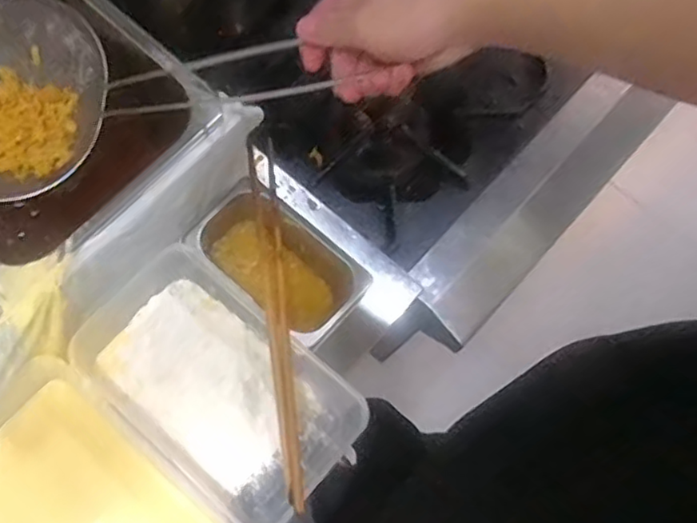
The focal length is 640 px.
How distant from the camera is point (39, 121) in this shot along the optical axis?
1.931 ft

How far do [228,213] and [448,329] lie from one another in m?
0.292

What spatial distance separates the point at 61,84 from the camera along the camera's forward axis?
0.613 meters

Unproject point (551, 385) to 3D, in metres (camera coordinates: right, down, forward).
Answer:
(0.121, 0.078, 0.424)

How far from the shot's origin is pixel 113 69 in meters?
0.603

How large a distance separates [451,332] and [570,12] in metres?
0.402

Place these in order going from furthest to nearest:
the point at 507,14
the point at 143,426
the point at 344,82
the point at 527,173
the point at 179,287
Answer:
the point at 527,173 > the point at 179,287 > the point at 143,426 > the point at 344,82 > the point at 507,14

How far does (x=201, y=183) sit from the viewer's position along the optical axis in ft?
2.032

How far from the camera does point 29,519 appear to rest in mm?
527

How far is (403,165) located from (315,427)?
0.341m

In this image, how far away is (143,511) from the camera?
0.554m

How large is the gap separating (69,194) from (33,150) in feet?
0.170

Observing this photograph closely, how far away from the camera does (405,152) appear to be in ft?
2.711

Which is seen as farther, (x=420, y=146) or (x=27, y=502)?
(x=420, y=146)

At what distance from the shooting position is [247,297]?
61.5 cm

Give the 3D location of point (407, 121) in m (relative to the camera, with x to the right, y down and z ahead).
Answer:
(0.064, -0.167, 0.839)

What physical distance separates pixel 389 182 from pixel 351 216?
0.234ft

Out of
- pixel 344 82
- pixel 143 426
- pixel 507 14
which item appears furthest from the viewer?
pixel 143 426

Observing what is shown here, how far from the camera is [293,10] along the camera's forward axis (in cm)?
81.1

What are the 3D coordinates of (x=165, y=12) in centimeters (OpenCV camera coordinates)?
(-21.4, -28.5, 74.7)

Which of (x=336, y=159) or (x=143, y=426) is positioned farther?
(x=336, y=159)

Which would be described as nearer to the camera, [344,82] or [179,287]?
[344,82]

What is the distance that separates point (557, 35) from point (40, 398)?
508 millimetres
